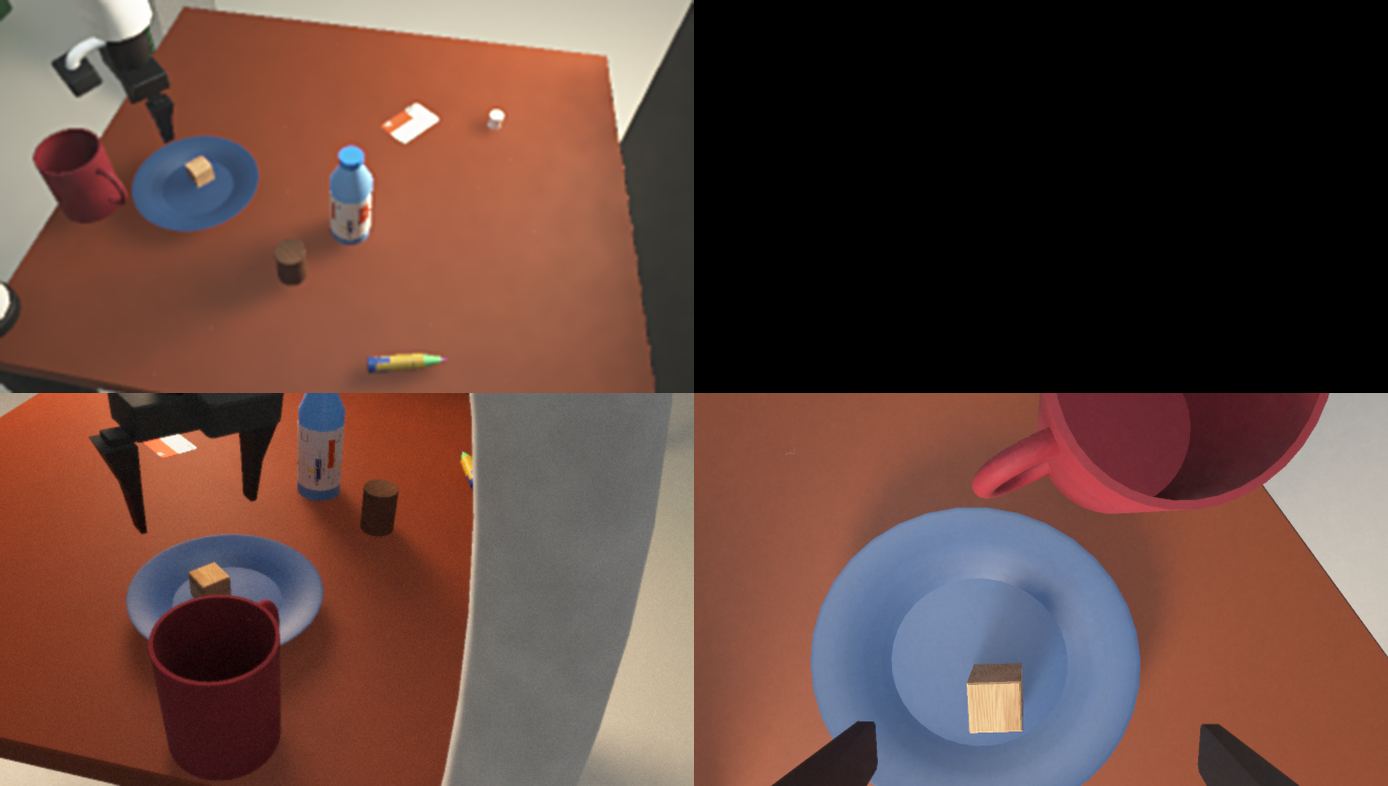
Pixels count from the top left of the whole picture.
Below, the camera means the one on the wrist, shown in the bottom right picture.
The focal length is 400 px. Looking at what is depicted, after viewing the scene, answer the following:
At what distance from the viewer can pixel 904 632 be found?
0.239 meters

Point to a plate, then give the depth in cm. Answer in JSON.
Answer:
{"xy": [957, 620], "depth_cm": 23.9}

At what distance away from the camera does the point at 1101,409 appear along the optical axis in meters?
0.219

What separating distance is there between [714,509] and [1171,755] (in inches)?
12.51

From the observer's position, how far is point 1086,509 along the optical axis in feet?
0.764

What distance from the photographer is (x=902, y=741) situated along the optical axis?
24.5 cm

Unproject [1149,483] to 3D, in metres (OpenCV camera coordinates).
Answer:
(0.062, -0.061, 0.227)

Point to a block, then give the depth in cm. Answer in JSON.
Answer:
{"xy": [995, 698], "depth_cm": 21.7}

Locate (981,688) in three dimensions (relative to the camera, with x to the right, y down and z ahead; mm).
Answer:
(-32, 54, 215)

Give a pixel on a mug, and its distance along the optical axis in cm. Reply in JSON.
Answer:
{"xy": [1165, 421], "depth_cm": 22.2}

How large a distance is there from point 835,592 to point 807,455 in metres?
0.081

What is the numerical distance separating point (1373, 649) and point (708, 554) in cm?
41.3

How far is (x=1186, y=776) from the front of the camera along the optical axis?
266 millimetres

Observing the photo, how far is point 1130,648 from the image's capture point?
0.755 ft

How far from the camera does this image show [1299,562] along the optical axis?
9.53 inches

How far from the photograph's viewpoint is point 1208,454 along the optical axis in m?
0.193

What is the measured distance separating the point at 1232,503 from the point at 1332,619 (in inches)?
3.87
